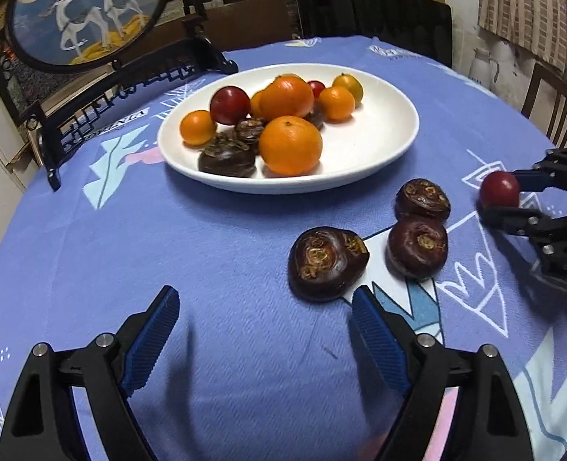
Q1. I'd like the distance from the camera to pixel x=143, y=62.
Options: 16.5 cm | 31.6 cm
A1. 31.6 cm

Q2. Please report the distance between the lens and pixel x=397, y=106.
Options: 10.5 cm | 5.1 cm | 44.6 cm | 21.6 cm
A2. 21.6 cm

Q3. Report the depth value at pixel x=91, y=187.
Options: 93.5 cm | 187.1 cm | 23.4 cm | 46.7 cm
A3. 23.4 cm

Q4. What's the camera's distance to pixel x=439, y=132?
Options: 22.3 cm | 6.8 cm | 40.6 cm | 12.3 cm
A4. 22.3 cm

Q5. Determine whether pixel x=228, y=34 is located at a distance greater than 200 cm from the camera.
Options: Yes | No
A5. No

Q6. I want to know how far pixel x=415, y=159 is from the camera.
Options: 20.0 cm | 41.5 cm
A6. 20.0 cm

